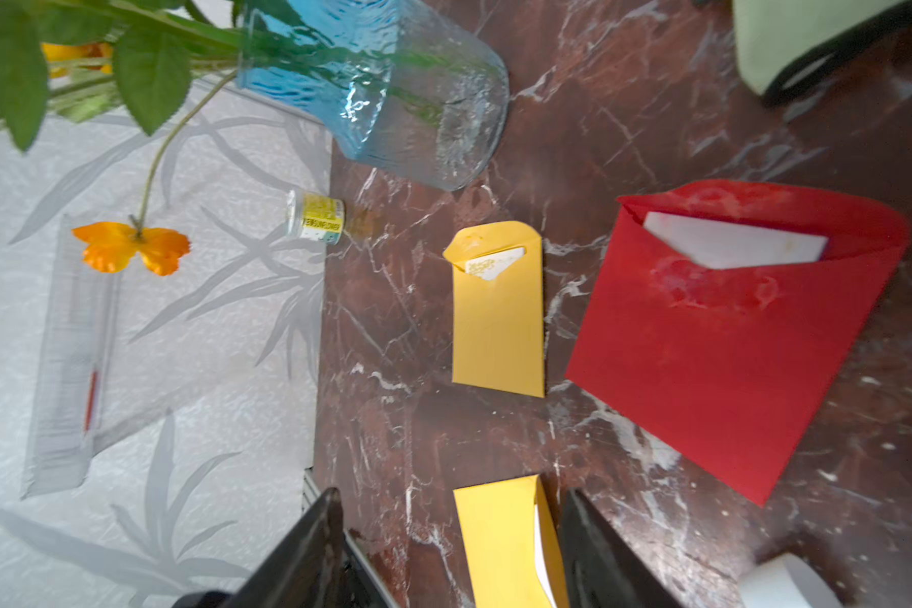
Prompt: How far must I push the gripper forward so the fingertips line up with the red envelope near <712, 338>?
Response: Something like 3.2 inches.

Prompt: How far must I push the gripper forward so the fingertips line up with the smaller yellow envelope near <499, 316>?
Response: Something like 7.6 inches.

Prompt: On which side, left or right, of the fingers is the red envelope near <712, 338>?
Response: Should be right.

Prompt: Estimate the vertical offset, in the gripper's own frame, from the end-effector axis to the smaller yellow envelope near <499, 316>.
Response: The gripper should go 1.9 inches down.

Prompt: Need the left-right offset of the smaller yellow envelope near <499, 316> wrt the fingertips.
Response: Roughly 1.6 inches to the right.

